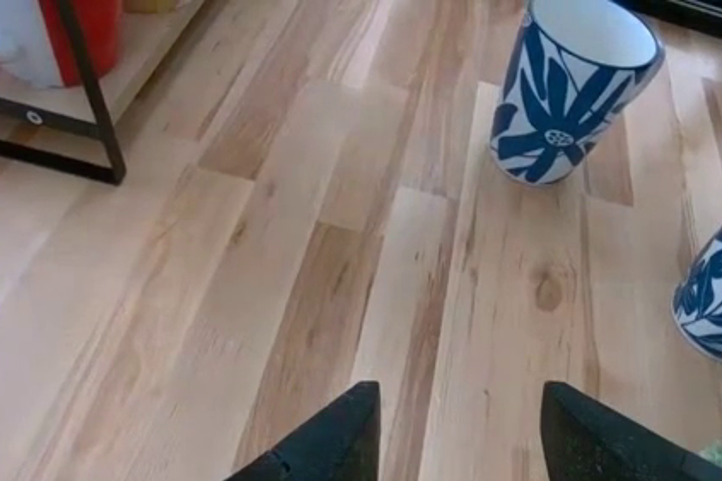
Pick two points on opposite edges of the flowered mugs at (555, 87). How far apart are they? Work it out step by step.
True size ≈ 7.7 cm
Edges: (507, 71), (622, 109)
Apparent size = √((622 − 507)² + (109 − 71)²) = 121 px
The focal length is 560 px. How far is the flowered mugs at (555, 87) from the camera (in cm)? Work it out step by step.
Depth = focal length × true size ÷ apparent size = 560 × 7.7 ÷ 121 = 35.6 cm
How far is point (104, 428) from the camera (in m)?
0.254
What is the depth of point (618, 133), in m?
0.464
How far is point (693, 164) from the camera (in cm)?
46.5
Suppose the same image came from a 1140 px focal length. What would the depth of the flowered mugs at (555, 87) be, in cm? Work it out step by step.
Depth = focal length × true size ÷ apparent size = 1140 × 7.7 ÷ 121 = 72.5 cm
